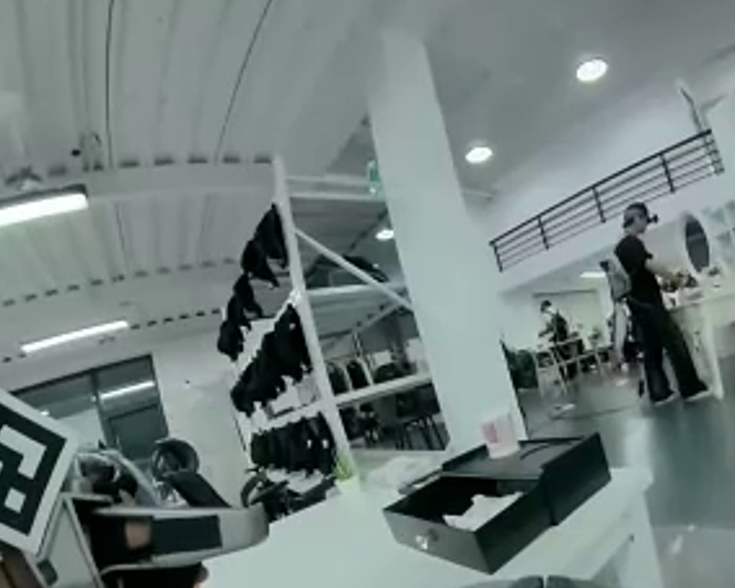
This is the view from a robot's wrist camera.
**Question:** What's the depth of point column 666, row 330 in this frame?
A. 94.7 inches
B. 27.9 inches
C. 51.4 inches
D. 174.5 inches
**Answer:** A.

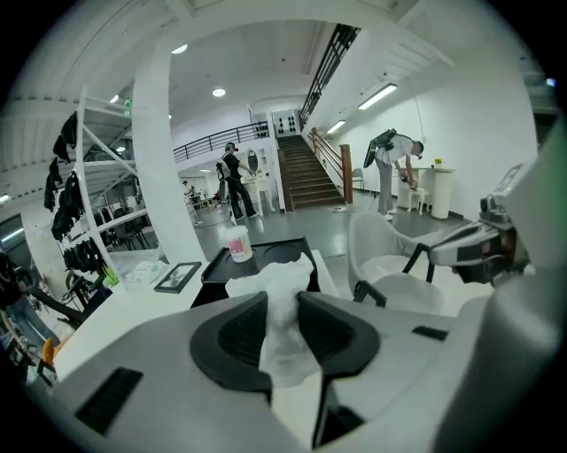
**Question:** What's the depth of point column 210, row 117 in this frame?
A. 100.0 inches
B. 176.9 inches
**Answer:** B.

